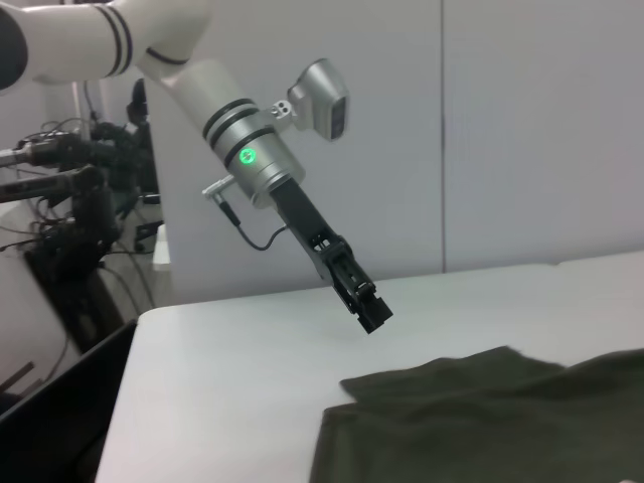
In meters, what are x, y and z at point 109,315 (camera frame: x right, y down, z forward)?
(-0.635, 0.208, 1.783)

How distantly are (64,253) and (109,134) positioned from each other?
35.0 cm

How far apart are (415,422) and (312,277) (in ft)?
1.350

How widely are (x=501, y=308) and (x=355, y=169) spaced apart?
0.279 m

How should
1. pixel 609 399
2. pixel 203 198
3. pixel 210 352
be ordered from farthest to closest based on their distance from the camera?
pixel 203 198
pixel 210 352
pixel 609 399

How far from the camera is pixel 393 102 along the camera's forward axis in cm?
84.8

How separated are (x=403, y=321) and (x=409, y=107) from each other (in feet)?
1.018

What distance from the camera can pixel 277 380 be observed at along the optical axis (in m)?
0.606

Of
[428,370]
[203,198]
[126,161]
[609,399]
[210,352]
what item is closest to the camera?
[609,399]

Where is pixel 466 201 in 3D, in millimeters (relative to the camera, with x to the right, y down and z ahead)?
(205, -62, 902)

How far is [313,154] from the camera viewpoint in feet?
2.793

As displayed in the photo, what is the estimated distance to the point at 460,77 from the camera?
0.853 meters

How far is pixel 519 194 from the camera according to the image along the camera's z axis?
91.1 centimetres

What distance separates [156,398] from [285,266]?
0.337 metres

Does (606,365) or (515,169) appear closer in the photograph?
(606,365)

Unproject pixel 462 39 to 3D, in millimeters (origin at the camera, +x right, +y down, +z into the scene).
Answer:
(184, -279, 840)

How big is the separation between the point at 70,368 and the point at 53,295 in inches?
44.66

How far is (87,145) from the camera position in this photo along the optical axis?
5.076 ft

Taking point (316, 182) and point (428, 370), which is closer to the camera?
point (428, 370)

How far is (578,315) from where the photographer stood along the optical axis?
0.712 meters

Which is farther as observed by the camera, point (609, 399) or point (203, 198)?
point (203, 198)

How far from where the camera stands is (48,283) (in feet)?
5.496

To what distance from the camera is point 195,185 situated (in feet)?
2.757
